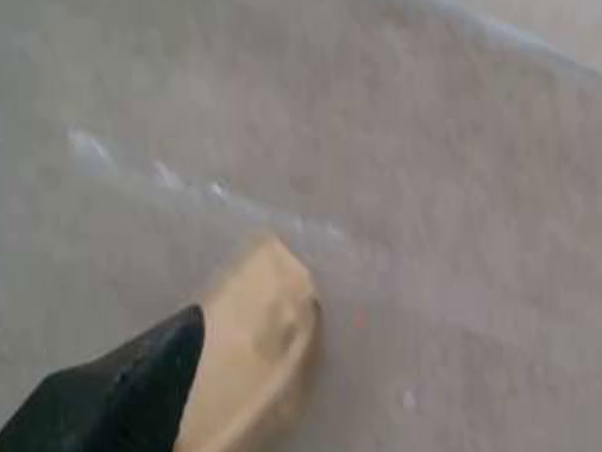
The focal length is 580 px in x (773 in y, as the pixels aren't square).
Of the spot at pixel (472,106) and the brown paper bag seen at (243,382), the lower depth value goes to the brown paper bag seen at (243,382).
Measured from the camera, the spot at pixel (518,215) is 0.518 metres away.
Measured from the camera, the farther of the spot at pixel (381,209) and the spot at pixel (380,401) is the spot at pixel (381,209).
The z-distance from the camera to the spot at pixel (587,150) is 0.618 metres.
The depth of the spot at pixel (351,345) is 0.393 metres.
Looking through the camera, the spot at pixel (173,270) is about 0.409 metres away.
